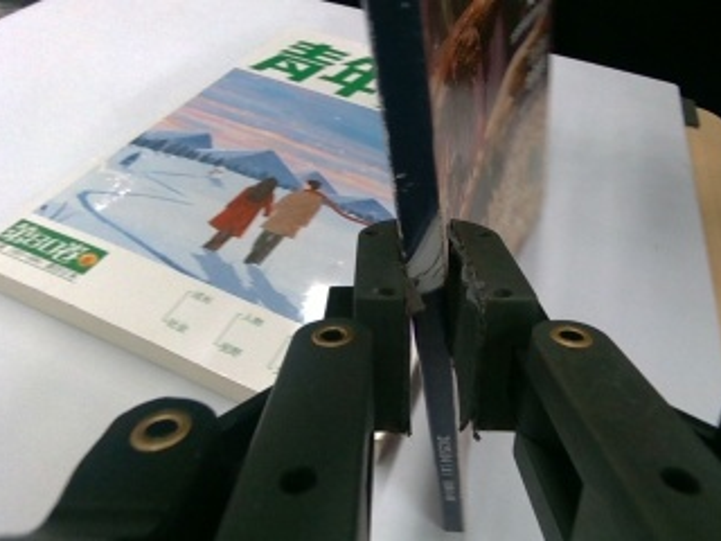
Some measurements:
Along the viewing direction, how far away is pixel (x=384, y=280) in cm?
~8.5cm.
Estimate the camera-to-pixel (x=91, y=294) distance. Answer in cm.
~19.5cm.
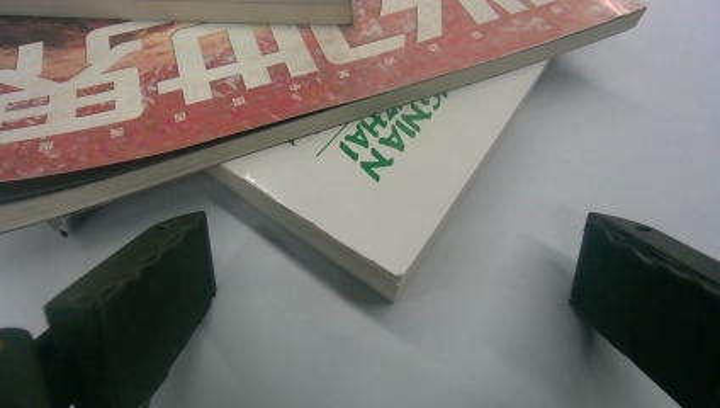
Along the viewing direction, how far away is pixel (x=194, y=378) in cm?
~8.5cm.
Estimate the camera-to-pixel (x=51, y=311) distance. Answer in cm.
~4.9cm.
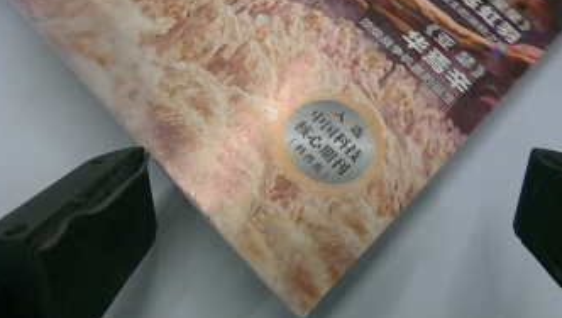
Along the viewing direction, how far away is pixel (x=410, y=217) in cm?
~11.6cm.
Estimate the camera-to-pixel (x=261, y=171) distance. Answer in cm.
~8.6cm.
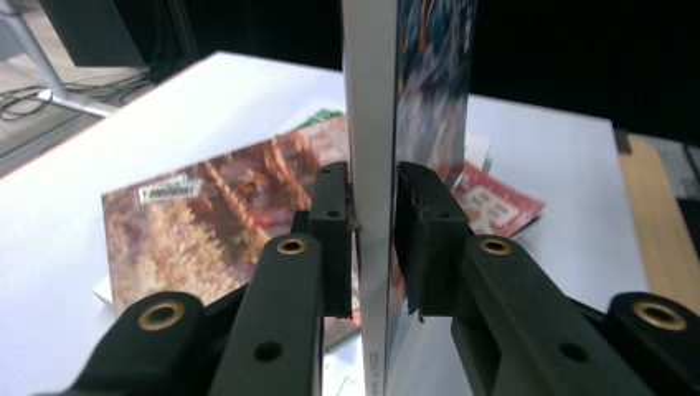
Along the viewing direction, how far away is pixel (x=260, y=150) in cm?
~30.3cm.
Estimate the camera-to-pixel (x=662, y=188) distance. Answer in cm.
~33.3cm.
